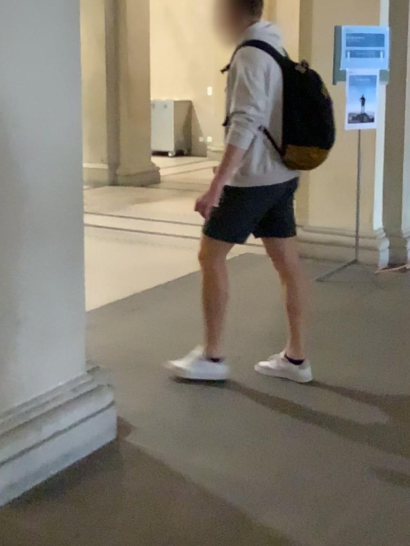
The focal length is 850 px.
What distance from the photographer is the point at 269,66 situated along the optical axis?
12.5 ft

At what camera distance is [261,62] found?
150 inches

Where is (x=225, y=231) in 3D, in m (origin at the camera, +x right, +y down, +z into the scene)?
(0.10, -0.19, 3.95)

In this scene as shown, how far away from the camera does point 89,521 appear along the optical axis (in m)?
2.96

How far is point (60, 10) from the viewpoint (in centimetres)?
311

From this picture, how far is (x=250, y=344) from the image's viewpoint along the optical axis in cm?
465

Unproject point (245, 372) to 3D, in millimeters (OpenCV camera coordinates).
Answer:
(199, 485, 4293)

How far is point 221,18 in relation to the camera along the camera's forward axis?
3.88m

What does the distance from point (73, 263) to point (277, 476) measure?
112cm

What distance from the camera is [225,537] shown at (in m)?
2.88

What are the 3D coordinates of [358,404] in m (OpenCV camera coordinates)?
(0.69, 0.59, 3.97)

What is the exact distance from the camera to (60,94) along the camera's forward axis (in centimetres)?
317

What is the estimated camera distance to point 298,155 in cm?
387

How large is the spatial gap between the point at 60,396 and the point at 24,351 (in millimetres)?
282
